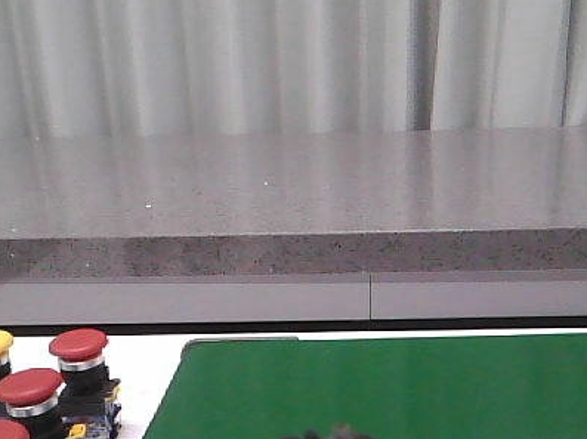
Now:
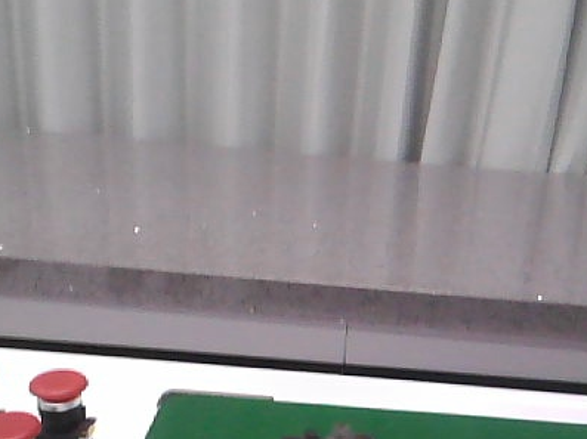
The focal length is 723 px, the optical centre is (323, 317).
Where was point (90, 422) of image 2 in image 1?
[115, 382]
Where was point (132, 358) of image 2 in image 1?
[154, 332]
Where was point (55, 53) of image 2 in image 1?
[56, 60]
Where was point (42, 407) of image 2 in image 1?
[63, 367]
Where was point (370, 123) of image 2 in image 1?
[376, 96]
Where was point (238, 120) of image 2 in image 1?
[243, 107]
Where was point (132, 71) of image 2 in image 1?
[133, 69]
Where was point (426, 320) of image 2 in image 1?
[451, 261]
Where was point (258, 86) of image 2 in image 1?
[259, 71]
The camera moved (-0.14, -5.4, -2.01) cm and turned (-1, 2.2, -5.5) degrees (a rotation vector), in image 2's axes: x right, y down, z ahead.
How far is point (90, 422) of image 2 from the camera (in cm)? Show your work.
Same point in image 1: (115, 382)
Lens distortion: small
Corrected for the turn = (115, 382) rotated by (1, -2.2, 5.5) degrees = (80, 348)
Parallax in y = 348 − 422 = -74 px
Pixels from centre = 348 − 317 = 31 px
Depth = (focal length × move down − pixels from centre × move ahead) / parallax = (723 × (-5.4) − 31 × (-2.01)) / (-74) = (-3904.2 − (-62.31)) / (-74) = -3841.89 / (-74) = 51.9 cm
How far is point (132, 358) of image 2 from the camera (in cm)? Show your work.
Same point in image 1: (154, 332)
Lens distortion: small
Corrected for the turn = (154, 332) rotated by (1, -2.2, 5.5) degrees = (124, 302)
Parallax in y = 302 − 358 = -56 px
Pixels from centre = 302 − 317 = -15 px
Depth = (focal length × move down − pixels from centre × move ahead) / parallax = (723 × (-5.4) − (-15) × (-2.01)) / (-56) = (-3904.2 − 30.15) / (-56) = -3934.35 / (-56) = 70.3 cm
